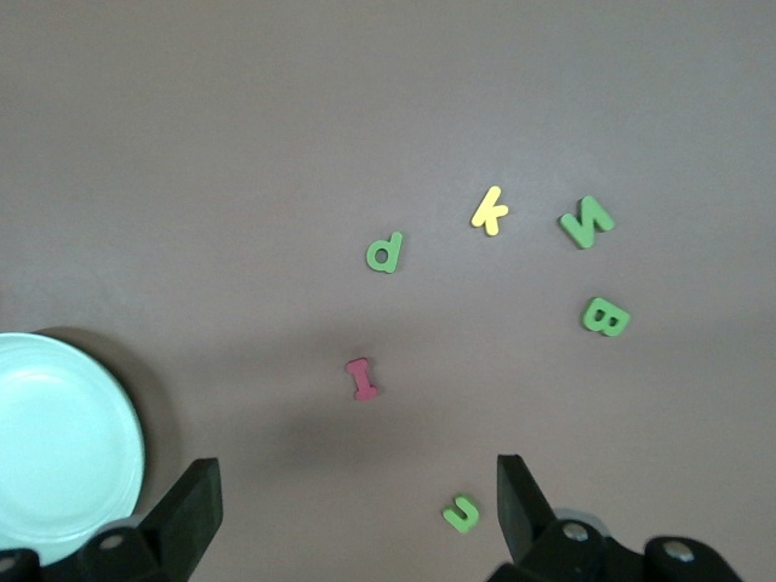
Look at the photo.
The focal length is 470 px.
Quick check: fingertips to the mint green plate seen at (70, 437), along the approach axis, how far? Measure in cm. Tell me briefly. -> 21.9 cm along the approach axis.
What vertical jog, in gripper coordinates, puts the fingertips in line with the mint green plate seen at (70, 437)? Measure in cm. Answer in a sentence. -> The TCP, moving up or down in the tool frame to center on the mint green plate seen at (70, 437), needs to go 8.6 cm down.
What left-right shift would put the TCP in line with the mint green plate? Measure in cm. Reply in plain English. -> Roughly 25.5 cm to the left for the mint green plate.
